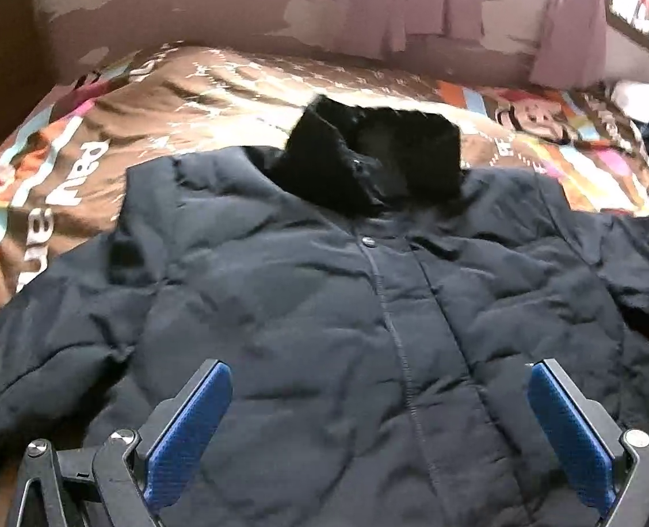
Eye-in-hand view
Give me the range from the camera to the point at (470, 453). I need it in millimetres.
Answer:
Around 208 mm.
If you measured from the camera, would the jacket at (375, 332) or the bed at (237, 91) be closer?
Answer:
Closer: the jacket
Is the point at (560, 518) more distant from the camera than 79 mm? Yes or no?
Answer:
Yes
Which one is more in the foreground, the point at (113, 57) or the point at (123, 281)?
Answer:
The point at (123, 281), I think.
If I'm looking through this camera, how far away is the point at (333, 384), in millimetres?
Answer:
Roughly 230 mm.
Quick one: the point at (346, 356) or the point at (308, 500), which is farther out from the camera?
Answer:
The point at (346, 356) is more distant.
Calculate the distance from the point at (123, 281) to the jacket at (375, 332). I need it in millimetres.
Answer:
Just about 203 mm.
